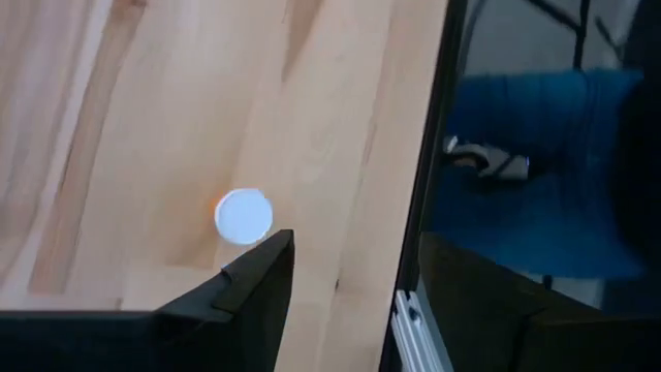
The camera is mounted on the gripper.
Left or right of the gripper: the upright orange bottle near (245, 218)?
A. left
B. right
A. left
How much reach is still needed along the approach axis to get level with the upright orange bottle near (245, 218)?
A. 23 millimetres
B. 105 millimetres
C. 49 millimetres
C. 49 millimetres
